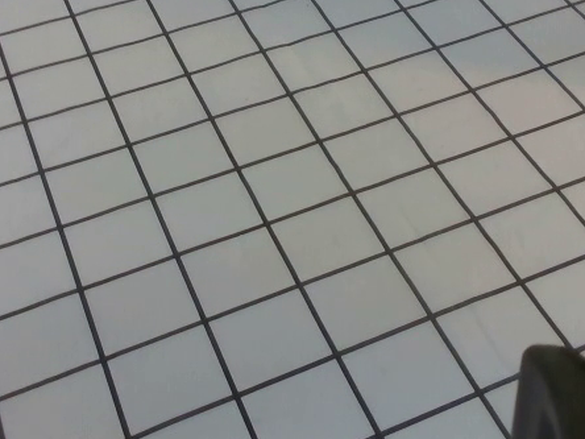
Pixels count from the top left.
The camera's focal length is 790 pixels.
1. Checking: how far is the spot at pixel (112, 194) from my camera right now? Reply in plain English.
From the lens, the spot at pixel (112, 194) is about 0.444 m away.
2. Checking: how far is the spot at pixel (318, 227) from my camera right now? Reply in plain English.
From the lens, the spot at pixel (318, 227) is about 0.432 m away.
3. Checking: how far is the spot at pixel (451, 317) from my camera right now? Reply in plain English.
From the lens, the spot at pixel (451, 317) is about 0.397 m away.
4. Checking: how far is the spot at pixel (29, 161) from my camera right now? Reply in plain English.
From the lens, the spot at pixel (29, 161) is about 0.458 m away.
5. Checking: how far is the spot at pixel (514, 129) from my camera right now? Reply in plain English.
From the lens, the spot at pixel (514, 129) is about 0.476 m away.
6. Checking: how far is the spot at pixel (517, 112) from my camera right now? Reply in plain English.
From the lens, the spot at pixel (517, 112) is about 0.485 m away.
